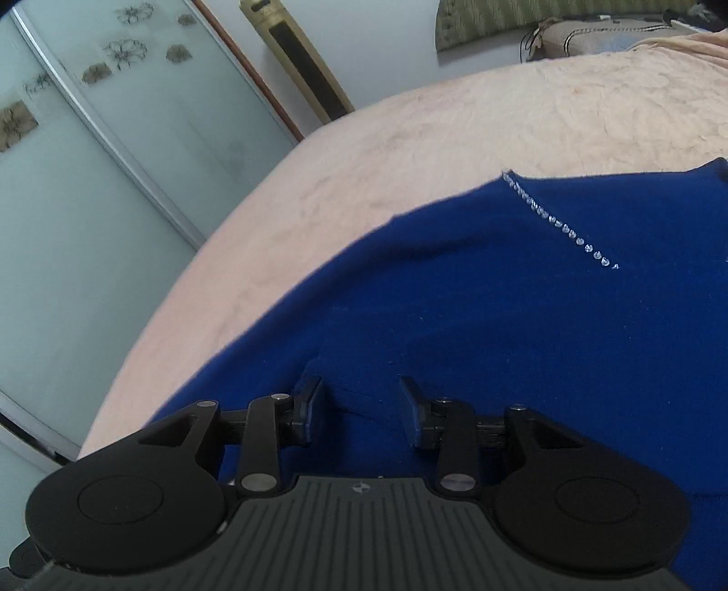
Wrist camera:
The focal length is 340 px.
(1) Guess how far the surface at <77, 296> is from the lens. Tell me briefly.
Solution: Roughly 59.9cm.
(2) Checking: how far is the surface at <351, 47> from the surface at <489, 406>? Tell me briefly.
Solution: approx 140.1cm
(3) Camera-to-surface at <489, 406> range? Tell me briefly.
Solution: Close to 13.2cm.
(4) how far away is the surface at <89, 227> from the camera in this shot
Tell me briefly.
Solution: Depth: 63.3cm.
